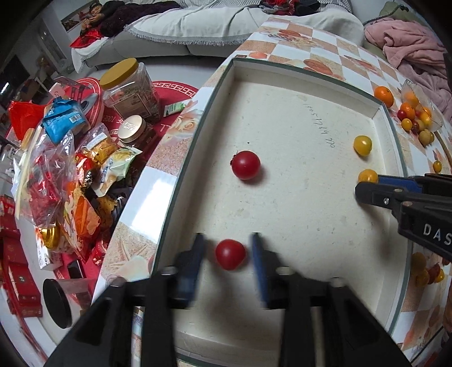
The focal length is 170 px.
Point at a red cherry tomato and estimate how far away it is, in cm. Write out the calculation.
Location: (229, 251)
Edges: (219, 242), (240, 264)
Size in pixels = √((240 − 219)² + (264 − 242)²) = 30 px
Real size ≈ 2.1 cm
Depth = focal length × real size / size in pixels = 170 × 2.1 / 30 = 11.9 cm
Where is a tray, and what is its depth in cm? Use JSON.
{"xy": [272, 110], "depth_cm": 17.0}
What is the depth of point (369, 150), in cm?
13.2
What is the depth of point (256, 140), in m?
0.158
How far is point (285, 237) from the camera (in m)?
0.128
